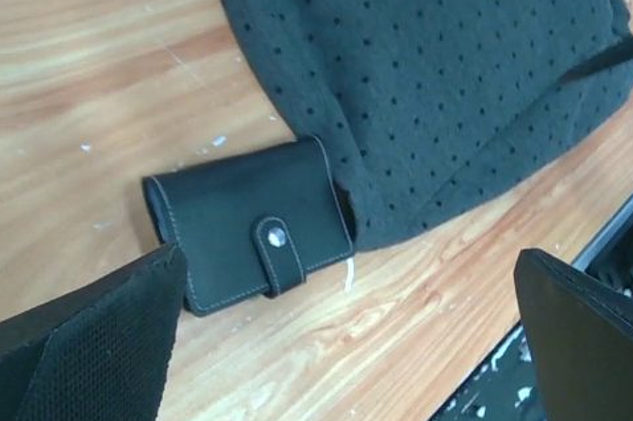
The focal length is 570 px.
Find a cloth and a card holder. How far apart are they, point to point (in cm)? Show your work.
Cloth: pixel (416, 19), depth ≈ 36.7 cm
Card holder: pixel (248, 212), depth ≈ 30.2 cm
Offset across the image ≈ 15.4 cm
Depth offset = 36.7 − 30.2 = 6.5 cm
Straight-line distance = √(offset across the image² + depth offset²) = √(15.4² + 6.5²) = 16.7 cm
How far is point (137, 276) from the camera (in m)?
0.119
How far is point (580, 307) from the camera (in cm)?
10.7
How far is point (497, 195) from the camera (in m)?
0.417
